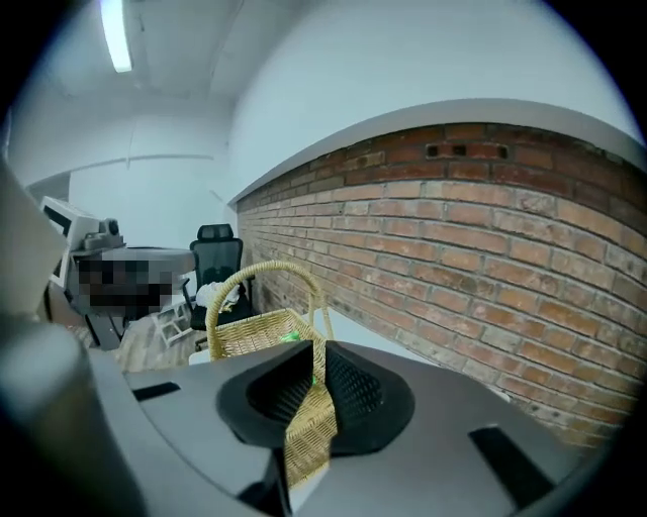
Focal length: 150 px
Prompt: Based on this photo, what's the distance between the basket at (x=248, y=333) and the point at (x=405, y=177)? Reply in plain English.
Response: Somewhere around 565 mm.

Prompt: Give the depth of the basket at (x=248, y=333) relative to the camera. Reply in plain English.
Response: Looks like 238 mm.

Prompt: Find the distance between the point at (x=234, y=271) and the point at (x=354, y=261). Reply in plain English.
Response: Around 1267 mm, point to point.

Prompt: From the point at (x=247, y=233), how far is the point at (x=397, y=170)? Reply in plain English.
Response: My estimate is 1651 mm.

Prompt: Please determine how far apart the point at (x=319, y=222) and the point at (x=354, y=150) are. Reply in plain English.
Response: That's roughly 341 mm.

Prompt: depth of the point at (x=354, y=261)
Reply in plain English.
Response: Its depth is about 588 mm.

Prompt: Which is the more distant of the point at (x=247, y=233) and the point at (x=234, y=271)? Reply in plain English.
Response: The point at (x=247, y=233) is deeper.

Prompt: Tell me how far into the scene the point at (x=397, y=170) sits, measured from the camera. Reply in plain English.
Response: It's 399 mm away.

